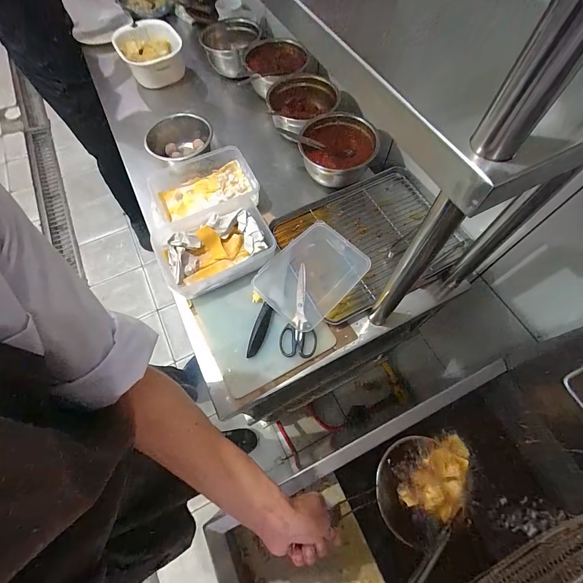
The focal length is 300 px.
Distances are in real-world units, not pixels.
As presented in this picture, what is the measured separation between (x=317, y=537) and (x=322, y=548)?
1.20 inches

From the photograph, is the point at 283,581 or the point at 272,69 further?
the point at 272,69

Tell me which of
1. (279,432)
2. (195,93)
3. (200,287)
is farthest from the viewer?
(279,432)

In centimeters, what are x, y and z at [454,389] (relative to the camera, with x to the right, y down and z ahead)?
(30.3, 18.2, 56.4)

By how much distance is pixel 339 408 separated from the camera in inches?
52.21

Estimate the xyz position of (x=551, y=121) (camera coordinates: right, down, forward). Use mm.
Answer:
(294, -192, 343)

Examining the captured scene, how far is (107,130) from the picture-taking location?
39.49 inches

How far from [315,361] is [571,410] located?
0.493m

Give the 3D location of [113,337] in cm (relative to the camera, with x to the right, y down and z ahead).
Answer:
(-18.7, 4.8, 31.9)

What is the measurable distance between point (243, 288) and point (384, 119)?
92.6cm

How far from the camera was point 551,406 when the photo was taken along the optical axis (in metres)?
0.589

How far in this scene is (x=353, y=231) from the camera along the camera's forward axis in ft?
2.450

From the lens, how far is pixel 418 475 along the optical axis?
0.618 m

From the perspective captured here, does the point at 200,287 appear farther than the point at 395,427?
Yes

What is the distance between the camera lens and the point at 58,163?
7.156 feet

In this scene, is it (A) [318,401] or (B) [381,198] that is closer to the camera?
(B) [381,198]

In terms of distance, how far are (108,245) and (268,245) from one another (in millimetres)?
1472

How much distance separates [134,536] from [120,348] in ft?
0.959

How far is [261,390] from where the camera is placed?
0.588 meters

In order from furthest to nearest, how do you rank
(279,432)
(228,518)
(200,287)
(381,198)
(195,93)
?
(279,432), (195,93), (381,198), (200,287), (228,518)

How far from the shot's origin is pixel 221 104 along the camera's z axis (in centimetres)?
106.1

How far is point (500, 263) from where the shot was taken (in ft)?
2.179

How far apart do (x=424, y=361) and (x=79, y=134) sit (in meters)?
1.678
